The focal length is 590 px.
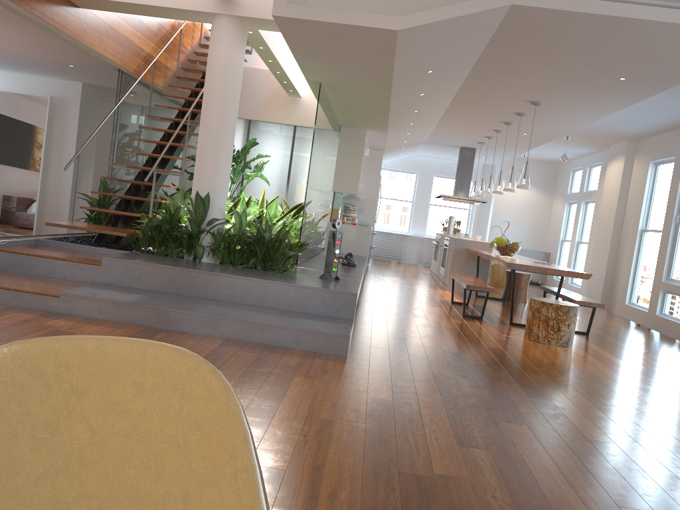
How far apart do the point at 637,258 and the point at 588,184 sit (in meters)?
2.95

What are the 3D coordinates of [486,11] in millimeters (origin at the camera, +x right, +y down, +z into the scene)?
(996, -1656, 4007)

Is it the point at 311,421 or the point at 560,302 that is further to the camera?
the point at 560,302

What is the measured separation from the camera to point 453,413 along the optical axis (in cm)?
317

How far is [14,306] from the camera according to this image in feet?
13.9

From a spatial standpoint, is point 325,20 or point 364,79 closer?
point 325,20

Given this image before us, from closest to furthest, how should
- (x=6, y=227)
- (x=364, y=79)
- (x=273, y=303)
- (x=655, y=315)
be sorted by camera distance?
(x=273, y=303)
(x=364, y=79)
(x=655, y=315)
(x=6, y=227)

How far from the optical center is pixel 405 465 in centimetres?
240

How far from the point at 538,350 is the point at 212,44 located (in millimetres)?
3997

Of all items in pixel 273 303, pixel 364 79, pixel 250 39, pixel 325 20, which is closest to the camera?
pixel 325 20

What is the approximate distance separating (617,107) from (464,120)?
2401 millimetres

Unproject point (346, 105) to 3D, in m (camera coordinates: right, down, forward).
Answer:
(0.08, -1.80, 7.08)

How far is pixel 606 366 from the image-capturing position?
16.4ft

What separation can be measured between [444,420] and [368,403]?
404 mm

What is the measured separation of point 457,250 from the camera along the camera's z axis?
9100mm

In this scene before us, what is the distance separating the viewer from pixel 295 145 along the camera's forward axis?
960 cm

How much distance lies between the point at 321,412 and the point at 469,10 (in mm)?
2823

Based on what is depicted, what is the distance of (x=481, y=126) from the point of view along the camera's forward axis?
28.7 ft

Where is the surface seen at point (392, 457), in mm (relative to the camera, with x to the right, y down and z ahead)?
(219, 849, 2472)

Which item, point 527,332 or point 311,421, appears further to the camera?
point 527,332

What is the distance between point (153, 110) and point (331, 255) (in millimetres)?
4074

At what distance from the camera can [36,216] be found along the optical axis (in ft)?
28.3

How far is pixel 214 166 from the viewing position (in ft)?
17.4
